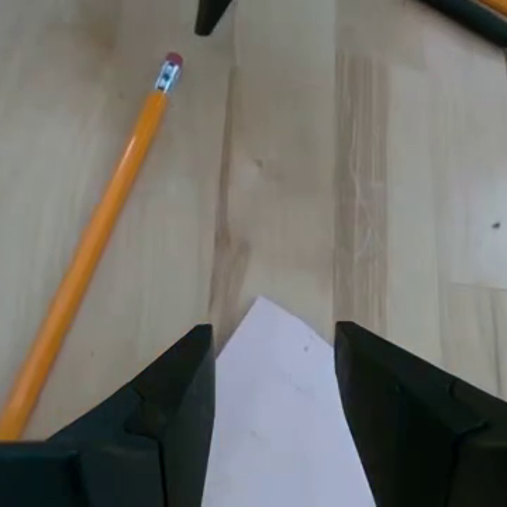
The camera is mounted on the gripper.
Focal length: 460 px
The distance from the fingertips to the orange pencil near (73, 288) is 66 millimetres.
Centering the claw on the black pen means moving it 117 millimetres to the right and 83 millimetres up.
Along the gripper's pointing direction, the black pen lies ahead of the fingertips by 144 millimetres.
